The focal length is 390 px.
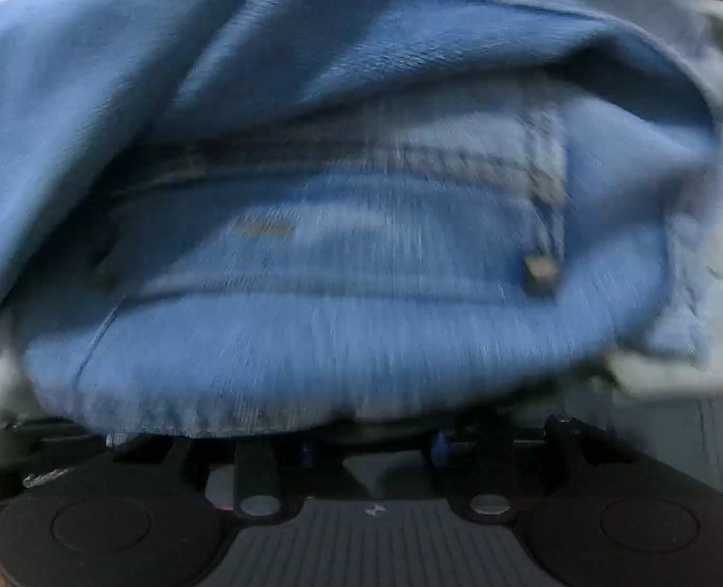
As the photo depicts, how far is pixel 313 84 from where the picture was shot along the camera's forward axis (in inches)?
2.54

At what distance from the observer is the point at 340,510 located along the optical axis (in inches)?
2.21

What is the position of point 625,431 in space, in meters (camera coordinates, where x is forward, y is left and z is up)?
(0.080, -0.069, -0.036)

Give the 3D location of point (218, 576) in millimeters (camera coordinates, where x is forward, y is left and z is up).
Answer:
(39, 19, -37)

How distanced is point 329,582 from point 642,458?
64mm

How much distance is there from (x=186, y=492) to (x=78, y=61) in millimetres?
88

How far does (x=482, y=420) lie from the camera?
0.278 ft

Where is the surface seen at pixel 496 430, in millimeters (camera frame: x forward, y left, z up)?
(80, -30, -31)

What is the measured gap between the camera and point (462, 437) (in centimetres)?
7.9

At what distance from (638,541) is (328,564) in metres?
0.046

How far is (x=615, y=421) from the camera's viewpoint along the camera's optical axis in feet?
0.265

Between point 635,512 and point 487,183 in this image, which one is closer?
point 635,512

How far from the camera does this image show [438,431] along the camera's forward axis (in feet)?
0.286

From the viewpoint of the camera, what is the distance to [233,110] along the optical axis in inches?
2.56

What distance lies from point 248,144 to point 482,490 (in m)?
0.077

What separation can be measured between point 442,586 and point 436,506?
1.8 centimetres

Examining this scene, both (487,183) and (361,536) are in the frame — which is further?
(487,183)

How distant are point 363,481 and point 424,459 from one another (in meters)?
0.016

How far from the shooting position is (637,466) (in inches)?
2.24

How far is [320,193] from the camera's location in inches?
2.80

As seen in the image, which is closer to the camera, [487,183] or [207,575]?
[207,575]
